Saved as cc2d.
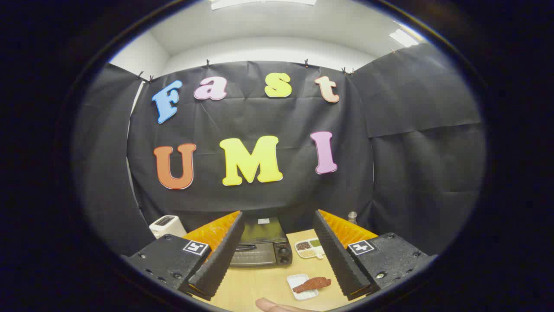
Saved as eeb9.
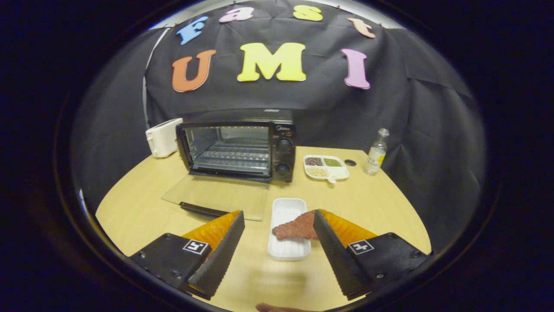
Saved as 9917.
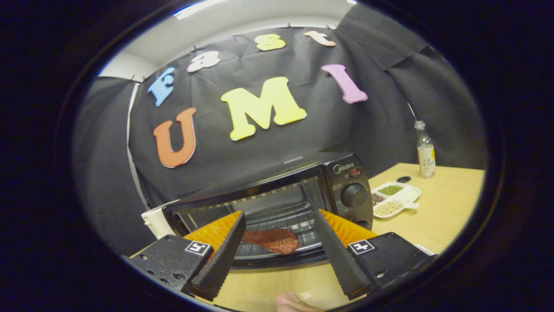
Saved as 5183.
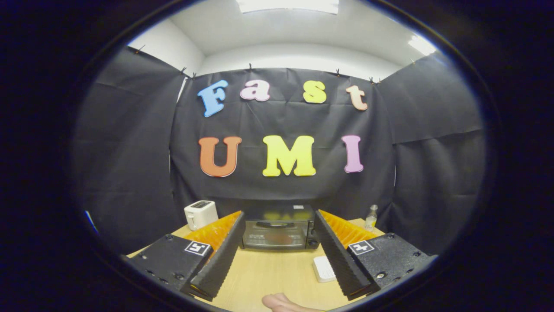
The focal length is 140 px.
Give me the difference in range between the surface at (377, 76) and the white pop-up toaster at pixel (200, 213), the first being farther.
approx. 48.9 centimeters

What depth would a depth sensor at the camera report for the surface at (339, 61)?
approx. 107.2 centimeters

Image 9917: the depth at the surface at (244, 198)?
approx. 16.9 centimeters

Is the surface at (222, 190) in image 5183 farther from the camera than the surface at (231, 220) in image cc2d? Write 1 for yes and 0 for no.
1

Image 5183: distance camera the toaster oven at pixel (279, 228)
approx. 48.3 centimeters

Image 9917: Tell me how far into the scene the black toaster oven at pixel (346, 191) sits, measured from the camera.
approx. 15.8 centimeters

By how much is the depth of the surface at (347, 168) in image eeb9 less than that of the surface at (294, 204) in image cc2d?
30.7 centimeters

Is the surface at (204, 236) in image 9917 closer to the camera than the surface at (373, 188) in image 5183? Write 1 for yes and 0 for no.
1

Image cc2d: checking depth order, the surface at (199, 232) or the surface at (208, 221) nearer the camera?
the surface at (199, 232)

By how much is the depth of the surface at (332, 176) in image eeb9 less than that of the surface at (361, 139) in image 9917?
16.5 centimeters

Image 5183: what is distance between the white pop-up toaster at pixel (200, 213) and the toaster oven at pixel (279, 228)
approx. 40.6 centimeters

